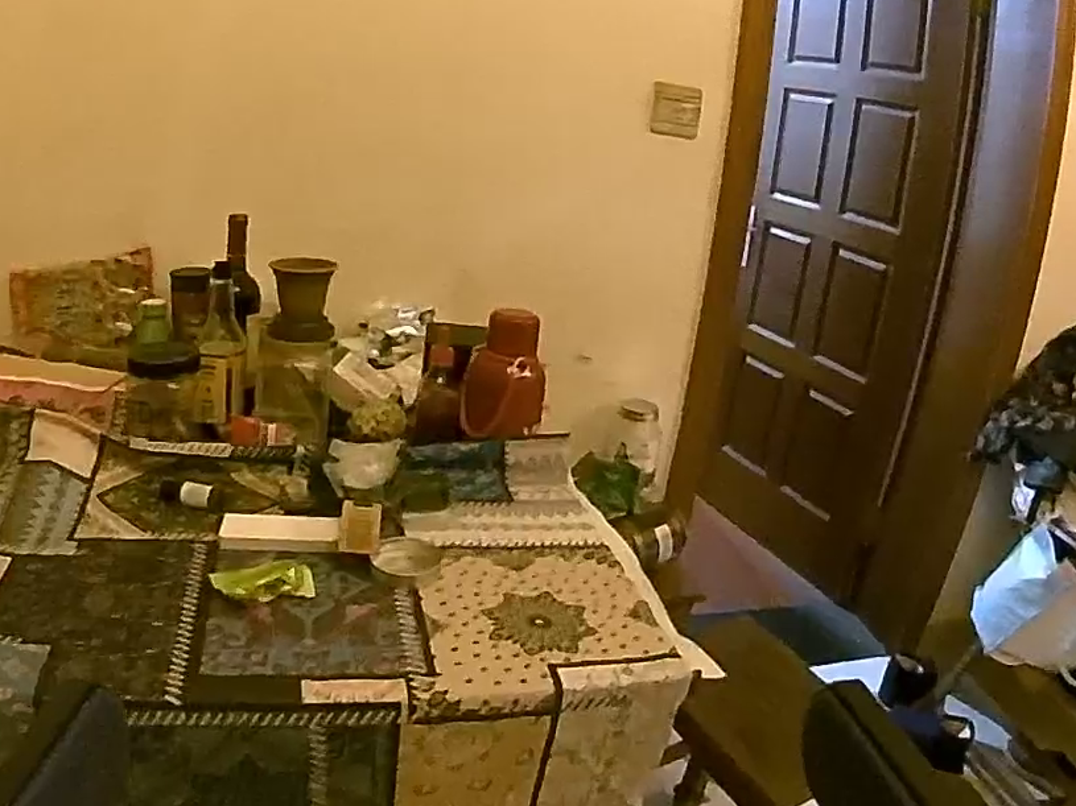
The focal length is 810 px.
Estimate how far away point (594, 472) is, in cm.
127.9
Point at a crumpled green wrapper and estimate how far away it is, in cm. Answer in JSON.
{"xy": [266, 585], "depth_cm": 72.0}
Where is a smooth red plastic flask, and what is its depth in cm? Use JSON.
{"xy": [507, 379], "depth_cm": 95.8}
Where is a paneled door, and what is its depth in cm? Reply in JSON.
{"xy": [854, 231], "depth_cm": 187.8}
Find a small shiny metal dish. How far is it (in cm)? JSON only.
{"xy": [407, 554], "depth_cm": 79.8}
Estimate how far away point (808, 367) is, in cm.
210.8
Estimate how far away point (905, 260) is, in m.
1.74
